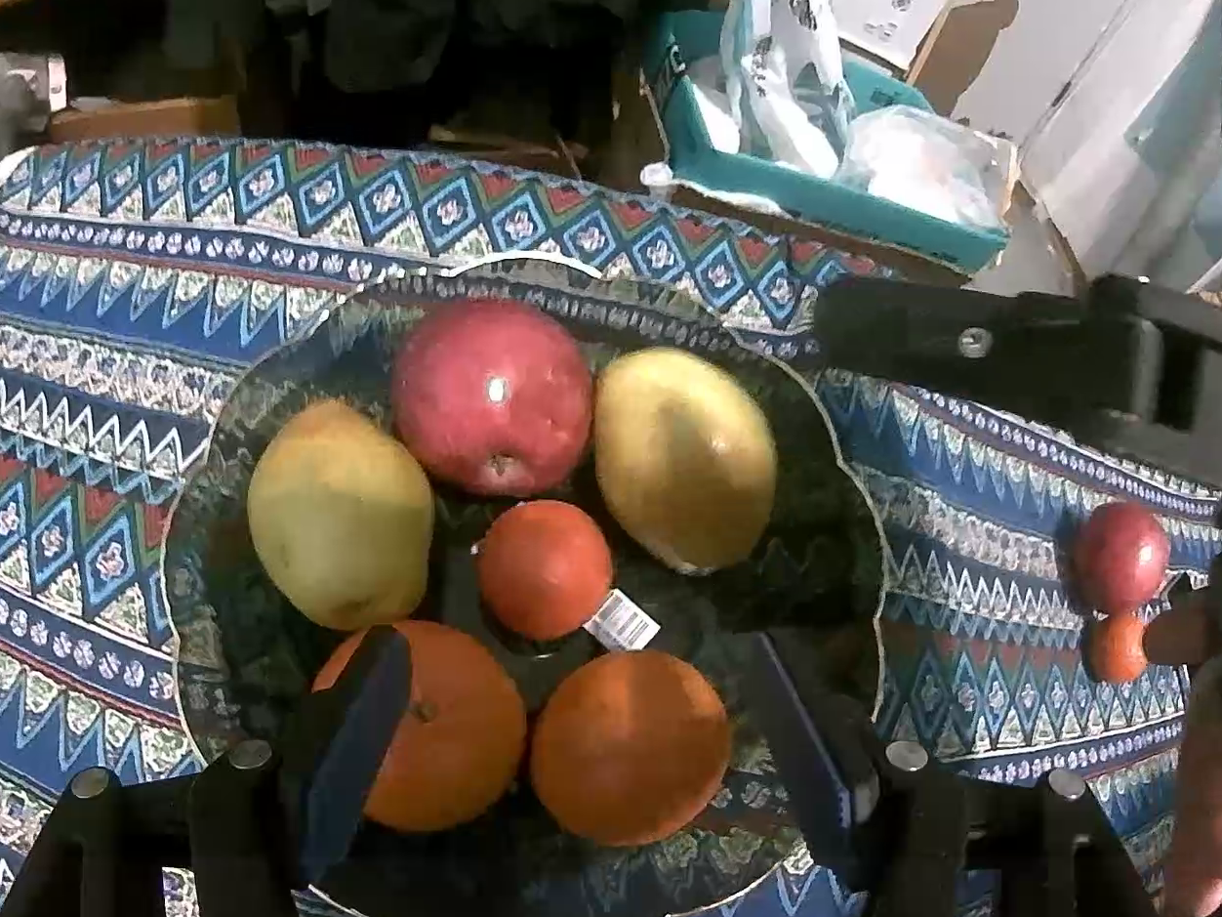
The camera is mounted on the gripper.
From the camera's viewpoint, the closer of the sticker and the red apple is the red apple.
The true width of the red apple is 7 centimetres.
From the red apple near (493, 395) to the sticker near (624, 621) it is 10 centimetres.
